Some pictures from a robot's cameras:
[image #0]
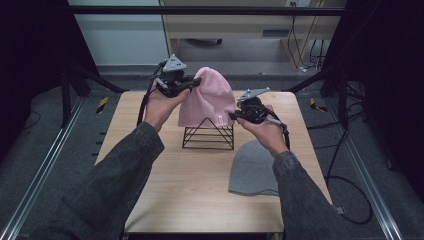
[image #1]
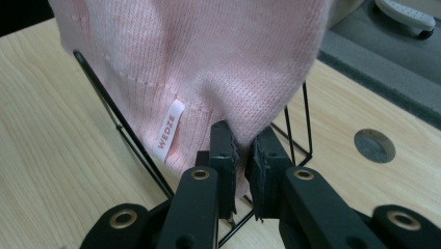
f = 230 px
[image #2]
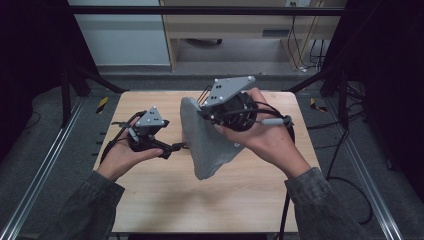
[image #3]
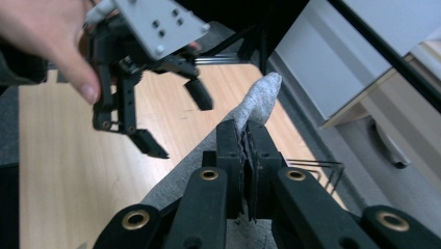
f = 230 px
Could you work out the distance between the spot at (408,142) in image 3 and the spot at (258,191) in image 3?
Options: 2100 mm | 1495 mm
1495 mm

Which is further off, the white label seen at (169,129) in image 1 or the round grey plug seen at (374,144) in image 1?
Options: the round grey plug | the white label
the round grey plug

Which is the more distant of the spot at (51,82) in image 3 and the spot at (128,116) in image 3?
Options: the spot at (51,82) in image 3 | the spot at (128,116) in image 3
the spot at (51,82) in image 3

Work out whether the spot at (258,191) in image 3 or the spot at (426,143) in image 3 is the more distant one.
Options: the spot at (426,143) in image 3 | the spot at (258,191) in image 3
the spot at (426,143) in image 3

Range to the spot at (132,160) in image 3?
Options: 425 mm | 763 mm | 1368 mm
425 mm

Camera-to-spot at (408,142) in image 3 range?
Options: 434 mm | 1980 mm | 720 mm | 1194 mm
1194 mm

